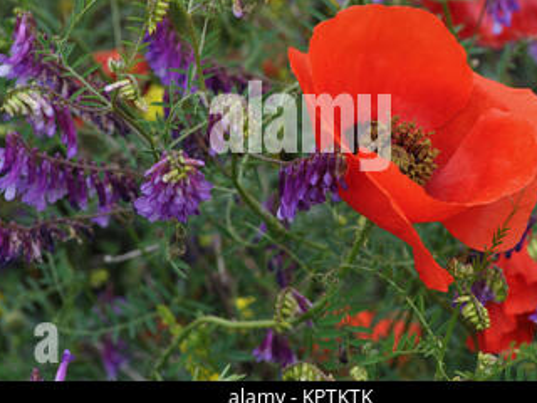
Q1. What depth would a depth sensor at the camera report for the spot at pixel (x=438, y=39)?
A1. 34.4 cm

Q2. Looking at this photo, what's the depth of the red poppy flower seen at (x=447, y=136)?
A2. 37.1 cm

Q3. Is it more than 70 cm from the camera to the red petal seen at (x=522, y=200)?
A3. no

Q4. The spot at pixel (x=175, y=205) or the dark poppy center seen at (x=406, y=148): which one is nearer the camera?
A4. the spot at pixel (x=175, y=205)

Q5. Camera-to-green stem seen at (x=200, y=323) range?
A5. 35.4 cm

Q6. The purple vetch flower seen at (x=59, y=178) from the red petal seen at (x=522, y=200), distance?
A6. 11.7 cm

